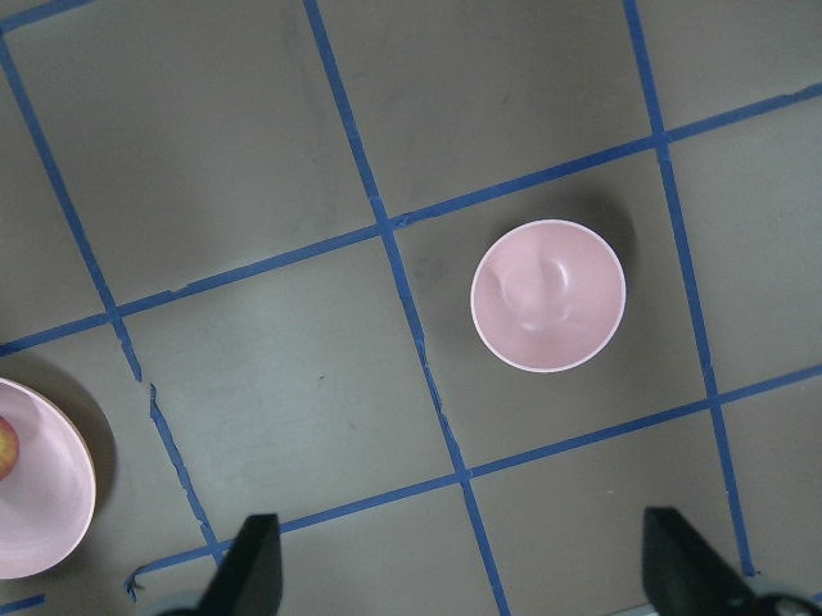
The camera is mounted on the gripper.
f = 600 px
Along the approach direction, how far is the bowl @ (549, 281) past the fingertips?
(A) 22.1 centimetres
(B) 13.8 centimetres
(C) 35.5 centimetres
(C)
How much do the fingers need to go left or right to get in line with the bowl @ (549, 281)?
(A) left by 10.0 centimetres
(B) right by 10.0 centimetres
(B)
